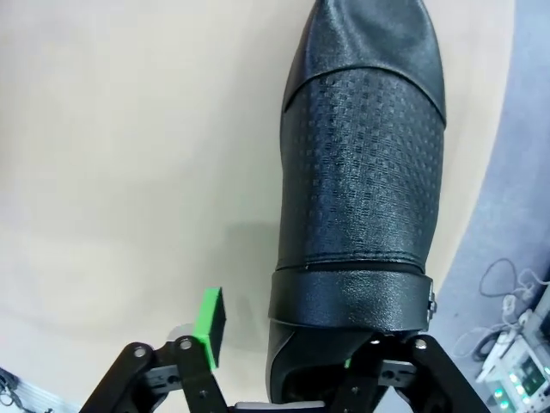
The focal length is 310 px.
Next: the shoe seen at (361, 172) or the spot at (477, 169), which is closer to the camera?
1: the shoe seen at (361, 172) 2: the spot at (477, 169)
1
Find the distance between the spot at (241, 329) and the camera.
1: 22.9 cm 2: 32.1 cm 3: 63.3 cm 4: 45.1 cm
1
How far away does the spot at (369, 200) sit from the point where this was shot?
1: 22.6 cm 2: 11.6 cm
2
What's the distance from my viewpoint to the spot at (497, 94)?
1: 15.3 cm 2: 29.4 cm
1
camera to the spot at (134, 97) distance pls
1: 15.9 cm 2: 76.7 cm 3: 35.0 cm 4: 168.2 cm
1
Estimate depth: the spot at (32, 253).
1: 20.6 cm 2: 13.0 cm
1
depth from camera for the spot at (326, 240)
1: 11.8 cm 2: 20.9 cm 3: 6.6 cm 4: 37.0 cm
1
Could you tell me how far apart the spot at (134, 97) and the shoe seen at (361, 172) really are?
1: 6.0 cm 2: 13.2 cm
2
